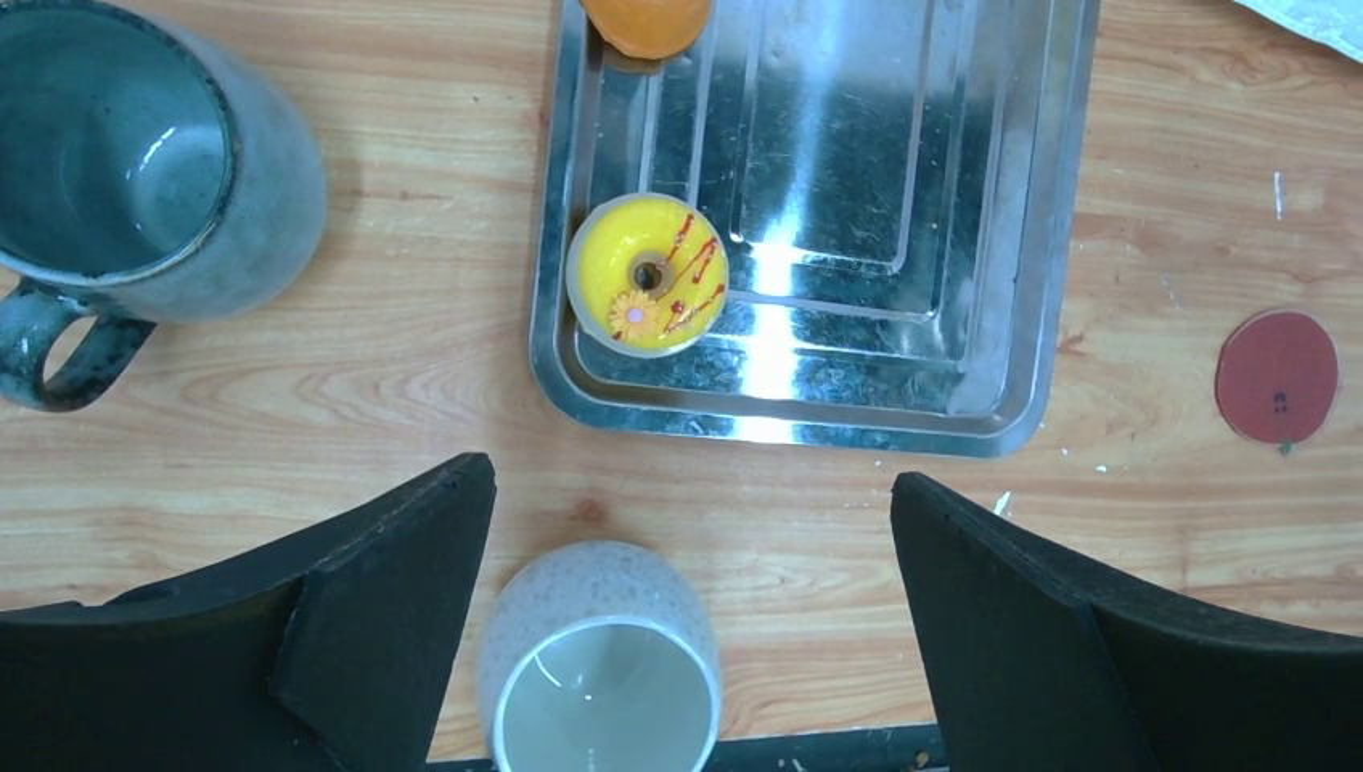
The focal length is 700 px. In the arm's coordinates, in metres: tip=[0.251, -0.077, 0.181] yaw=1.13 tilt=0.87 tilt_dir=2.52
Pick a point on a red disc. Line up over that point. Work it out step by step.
Red disc: pixel (1280, 361)
Going straight down, the gripper lands at: (615, 426)
Error right in the picture ~ 0.383 m
Error up in the picture ~ 0.039 m
Picture right, in the arm's axes = (cos(yaw), sin(yaw)) = (cos(1.13), sin(1.13)) = (0.427, 0.904)
Picture up, in the arm's axes = (-sin(yaw), cos(yaw)) = (-0.904, 0.427)
Move = error right * picture right + error up * picture up = 0.383 * (0.427, 0.904) + 0.039 * (-0.904, 0.427) = (0.128, 0.363) m
Goal = tip + move = (0.251, -0.077) + (0.128, 0.363) = (0.379, 0.286) m
Distance to move = sqrt(0.128**2 + 0.363**2) = 0.385 m
Lined up already (within 0.02 m)? 0.385 >= 0.02, so no
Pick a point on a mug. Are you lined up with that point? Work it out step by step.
Mug: pixel (598, 652)
Going straight down, the gripper lands at: (615, 426)
Error right in the picture ~ -0.005 m
Error up in the picture ~ -0.104 m
Picture right, in the arm's axes = (cos(yaw), sin(yaw)) = (cos(1.13), sin(1.13)) = (0.427, 0.904)
Picture up, in the arm's axes = (-sin(yaw), cos(yaw)) = (-0.904, 0.427)
Move = error right * picture right + error up * picture up = -0.005 * (0.427, 0.904) + (-0.104) * (-0.904, 0.427) = (0.092, -0.049) m
Goal = tip + move = (0.251, -0.077) + (0.092, -0.049) = (0.343, -0.126) m
Distance to move = sqrt(0.092**2 + (-0.049)**2) = 0.104 m
Lined up (within 0.02 m)? 0.104 >= 0.02, so no
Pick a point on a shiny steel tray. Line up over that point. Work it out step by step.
Shiny steel tray: pixel (863, 127)
Going straight down, the gripper lands at: (615, 426)
Error right in the picture ~ 0.116 m
Error up in the picture ~ 0.145 m
Picture right, in the arm's axes = (cos(yaw), sin(yaw)) = (cos(1.13), sin(1.13)) = (0.427, 0.904)
Picture up, in the arm's axes = (-sin(yaw), cos(yaw)) = (-0.904, 0.427)
Move = error right * picture right + error up * picture up = 0.116 * (0.427, 0.904) + 0.145 * (-0.904, 0.427) = (-0.082, 0.167) m
Goal = tip + move = (0.251, -0.077) + (-0.082, 0.167) = (0.169, 0.090) m
Distance to move = sqrt((-0.082)**2 + 0.167**2) = 0.186 m
Lined up already (within 0.02 m)? 0.186 >= 0.02, so no
